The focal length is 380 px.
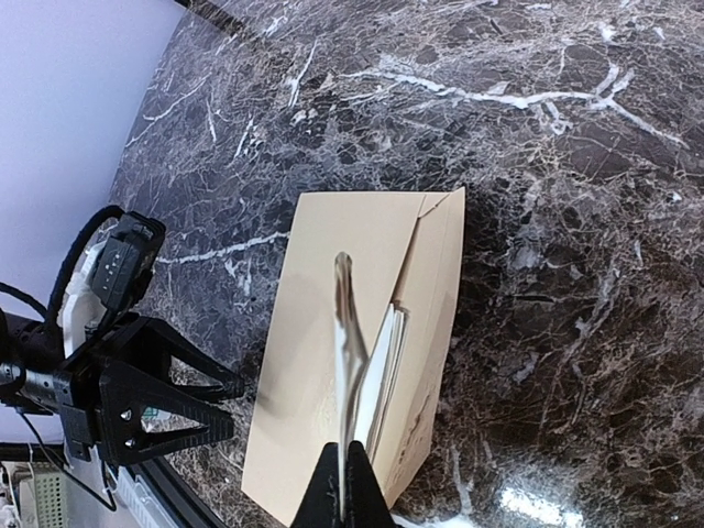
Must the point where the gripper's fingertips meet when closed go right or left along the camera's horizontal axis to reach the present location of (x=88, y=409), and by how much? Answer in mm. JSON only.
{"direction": "left", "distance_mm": 142}

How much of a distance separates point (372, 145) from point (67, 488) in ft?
2.908

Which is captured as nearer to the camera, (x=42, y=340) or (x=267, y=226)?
(x=42, y=340)

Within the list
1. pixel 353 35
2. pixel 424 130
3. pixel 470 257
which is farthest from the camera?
pixel 353 35

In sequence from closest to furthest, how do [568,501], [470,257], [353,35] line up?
[568,501], [470,257], [353,35]

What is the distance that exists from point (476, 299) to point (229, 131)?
0.938 ft

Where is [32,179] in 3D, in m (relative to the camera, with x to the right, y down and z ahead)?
(-0.545, -0.150, 0.498)

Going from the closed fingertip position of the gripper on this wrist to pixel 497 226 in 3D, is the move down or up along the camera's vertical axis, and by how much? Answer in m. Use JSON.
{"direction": "up", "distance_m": 0.070}

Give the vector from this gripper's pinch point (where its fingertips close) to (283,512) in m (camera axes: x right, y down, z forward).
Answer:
(-0.038, 0.109, 0.114)

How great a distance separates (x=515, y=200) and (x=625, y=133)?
66mm

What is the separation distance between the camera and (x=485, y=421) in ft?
0.502

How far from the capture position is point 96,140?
576 mm

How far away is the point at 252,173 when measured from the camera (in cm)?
30.0

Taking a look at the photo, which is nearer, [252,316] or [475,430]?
[475,430]

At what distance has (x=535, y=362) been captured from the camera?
146mm

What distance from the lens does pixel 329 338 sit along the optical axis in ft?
0.700

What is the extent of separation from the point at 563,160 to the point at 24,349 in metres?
0.329

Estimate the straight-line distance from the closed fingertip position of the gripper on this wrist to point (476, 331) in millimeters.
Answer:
98

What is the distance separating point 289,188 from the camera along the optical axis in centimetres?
26.7

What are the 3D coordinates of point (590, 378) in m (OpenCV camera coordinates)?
(0.104, 0.048, 0.129)

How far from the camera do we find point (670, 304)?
0.371ft

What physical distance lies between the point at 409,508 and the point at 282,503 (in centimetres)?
9.1

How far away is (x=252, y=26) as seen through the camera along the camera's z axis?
0.377m

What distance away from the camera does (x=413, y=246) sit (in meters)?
0.193

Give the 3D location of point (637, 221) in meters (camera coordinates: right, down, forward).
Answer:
(0.127, -0.019, 0.128)

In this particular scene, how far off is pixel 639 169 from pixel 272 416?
0.817ft
